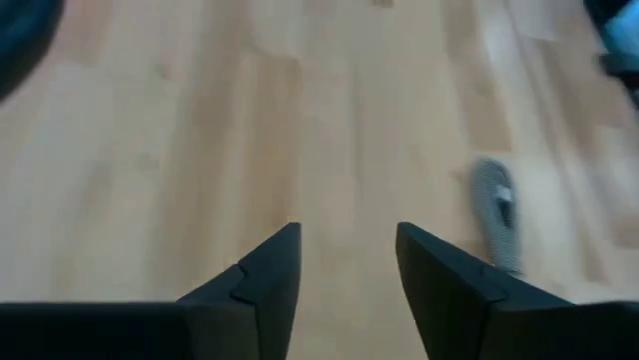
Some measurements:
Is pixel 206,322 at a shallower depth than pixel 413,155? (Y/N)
Y

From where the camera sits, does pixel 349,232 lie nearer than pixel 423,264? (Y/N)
N

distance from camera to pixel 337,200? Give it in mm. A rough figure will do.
Around 221 mm.

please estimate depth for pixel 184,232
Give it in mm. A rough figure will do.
It's roughly 199 mm from the lens.

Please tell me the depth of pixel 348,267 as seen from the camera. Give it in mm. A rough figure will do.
That's 203 mm.

